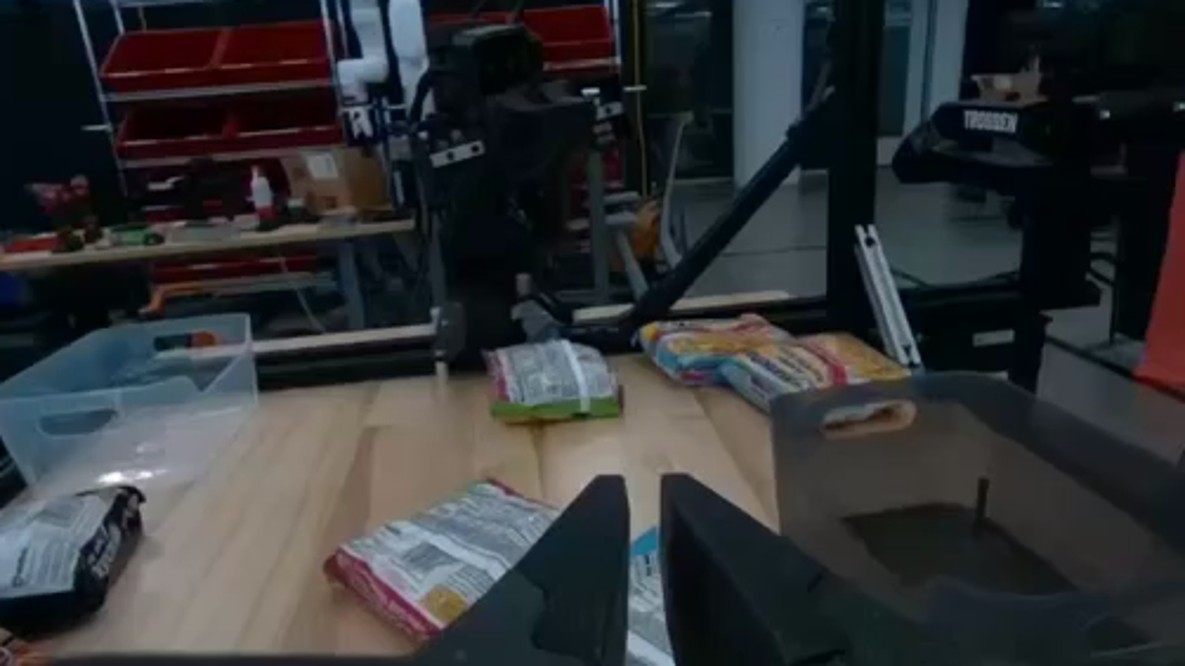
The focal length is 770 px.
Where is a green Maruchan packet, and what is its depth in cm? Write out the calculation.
Pixel: (551, 376)
Edge pixels: (493, 384), (615, 377)
Size in pixels = √((615 − 493)² + (384 − 377)²) = 122 px
Real size ≈ 10.3 cm
Distance from the camera = focal length × real size / size in pixels = 770 × 10.3 / 122 = 65.0 cm
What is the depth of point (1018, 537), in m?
0.422
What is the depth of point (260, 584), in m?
0.434
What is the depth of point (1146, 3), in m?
0.508
